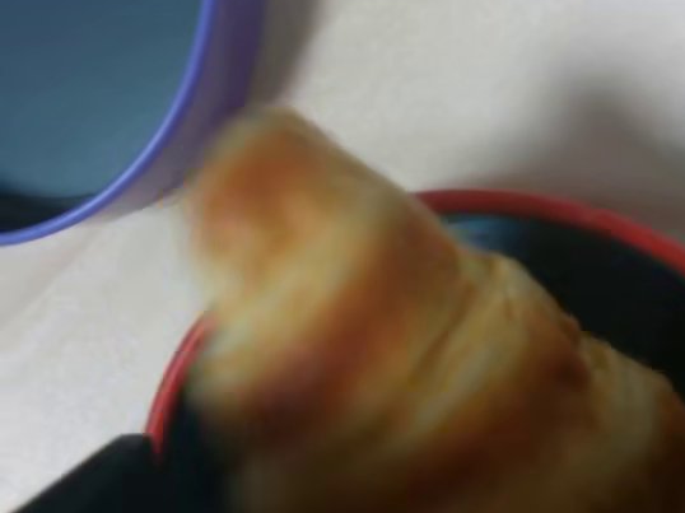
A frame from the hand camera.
**Say whether I should move up or down, in my camera's view, to point at the purple pan near (210, 99).**
up

**Do you need to move left to be aligned with the purple pan near (210, 99)?**
yes

**How much more forward travel do the fingers need to be level with the purple pan near (210, 99), in millimeters?**
98mm

